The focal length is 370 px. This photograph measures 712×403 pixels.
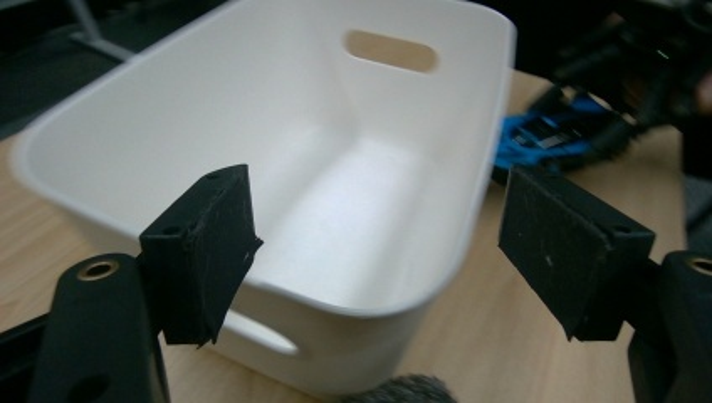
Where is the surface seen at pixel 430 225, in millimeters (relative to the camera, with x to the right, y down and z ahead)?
(63, 20, 308)

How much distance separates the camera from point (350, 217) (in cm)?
31.3

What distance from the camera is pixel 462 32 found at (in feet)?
0.969

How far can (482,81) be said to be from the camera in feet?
0.981

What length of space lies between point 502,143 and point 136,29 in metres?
2.105

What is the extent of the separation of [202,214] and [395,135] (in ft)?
1.026

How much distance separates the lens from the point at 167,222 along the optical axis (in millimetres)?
73

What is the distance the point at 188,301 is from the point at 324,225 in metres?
0.234

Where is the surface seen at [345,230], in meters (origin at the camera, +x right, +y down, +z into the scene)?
(-0.009, 0.024, 0.304)

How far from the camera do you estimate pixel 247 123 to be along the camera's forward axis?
31.7 centimetres

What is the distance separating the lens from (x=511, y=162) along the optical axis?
0.288 metres

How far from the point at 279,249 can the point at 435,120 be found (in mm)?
187

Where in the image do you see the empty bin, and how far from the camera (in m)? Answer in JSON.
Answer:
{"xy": [494, 51], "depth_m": 0.285}

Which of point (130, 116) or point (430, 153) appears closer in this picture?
point (130, 116)

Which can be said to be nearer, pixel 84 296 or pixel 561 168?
pixel 84 296

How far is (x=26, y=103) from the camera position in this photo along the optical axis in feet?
4.773

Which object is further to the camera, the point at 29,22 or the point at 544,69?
the point at 29,22

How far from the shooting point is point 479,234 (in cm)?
31.2

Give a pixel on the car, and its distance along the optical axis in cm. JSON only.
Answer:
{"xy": [538, 140], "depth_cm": 29.6}
